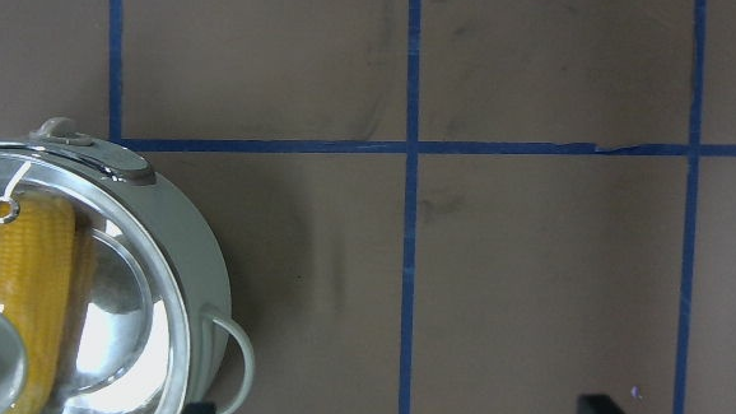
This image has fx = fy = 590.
Q: What advance is still needed to bring the fingertips level with the lid at pixel column 63, row 319 (cm)? Leave out the unit.
A: 24.8
Q: In the approach direction, what's the distance between the fingertips and the corn at pixel column 32, row 249 (cm)? Leave out the unit.
A: 23.3
Q: Is the lid at pixel column 63, row 319 on the left or right of the gripper as seen in the photo?
A: left
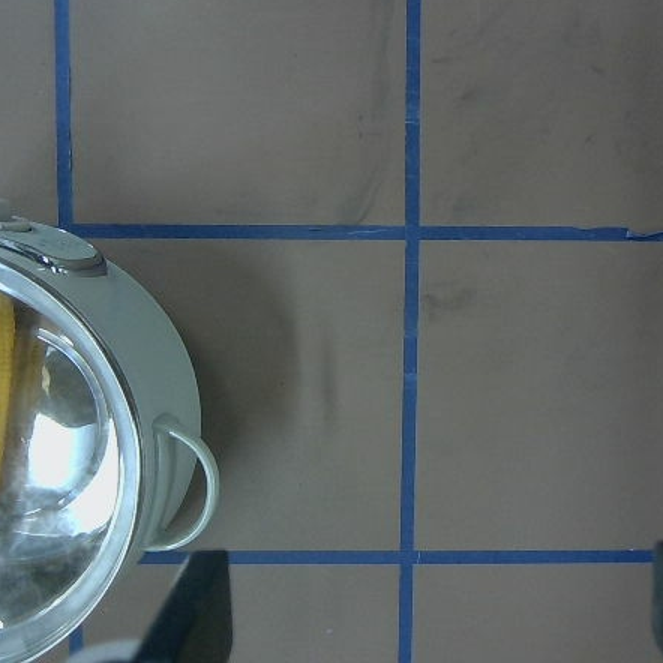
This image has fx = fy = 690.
Q: What advance is still needed to bring the fingertips level with the lid (cm)? Leave out the unit.
A: 26.4
Q: Is the lid on the left or right of the gripper as seen in the photo?
A: left
